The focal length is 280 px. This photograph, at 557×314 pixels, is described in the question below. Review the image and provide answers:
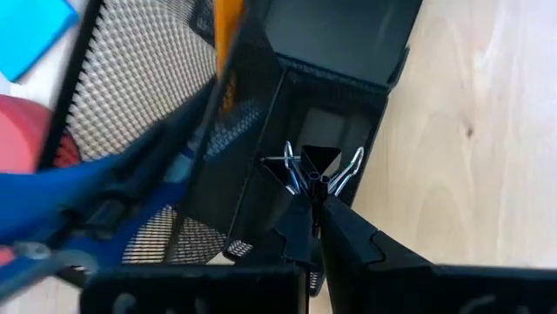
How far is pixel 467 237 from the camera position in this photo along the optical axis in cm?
15.7

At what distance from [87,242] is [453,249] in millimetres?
175

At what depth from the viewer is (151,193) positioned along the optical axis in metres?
0.10

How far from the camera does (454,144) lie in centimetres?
16.1

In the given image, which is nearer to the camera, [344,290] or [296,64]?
[344,290]

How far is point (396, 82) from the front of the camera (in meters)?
0.16

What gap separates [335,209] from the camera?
0.09m

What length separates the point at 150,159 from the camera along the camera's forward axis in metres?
0.10

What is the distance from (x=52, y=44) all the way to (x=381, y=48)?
9.57 inches

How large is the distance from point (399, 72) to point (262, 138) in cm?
8.9

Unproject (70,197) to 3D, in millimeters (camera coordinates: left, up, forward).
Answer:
(63, -11, 84)

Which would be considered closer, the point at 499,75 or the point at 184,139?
the point at 184,139

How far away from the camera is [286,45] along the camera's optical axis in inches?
7.05

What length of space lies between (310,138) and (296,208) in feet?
0.30

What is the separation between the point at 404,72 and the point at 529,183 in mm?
91

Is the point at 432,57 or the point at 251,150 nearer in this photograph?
the point at 251,150

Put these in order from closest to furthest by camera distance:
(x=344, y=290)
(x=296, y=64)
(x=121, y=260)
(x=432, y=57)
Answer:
1. (x=344, y=290)
2. (x=121, y=260)
3. (x=296, y=64)
4. (x=432, y=57)

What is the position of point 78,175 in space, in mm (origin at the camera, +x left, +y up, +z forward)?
(63, -5, 86)

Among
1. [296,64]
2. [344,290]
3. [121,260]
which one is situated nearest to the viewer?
[344,290]

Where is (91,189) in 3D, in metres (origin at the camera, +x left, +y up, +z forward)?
(0.059, -0.009, 0.087)

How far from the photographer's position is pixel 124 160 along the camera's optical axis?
0.304ft

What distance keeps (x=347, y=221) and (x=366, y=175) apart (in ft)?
0.31

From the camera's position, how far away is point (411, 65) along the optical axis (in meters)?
0.17
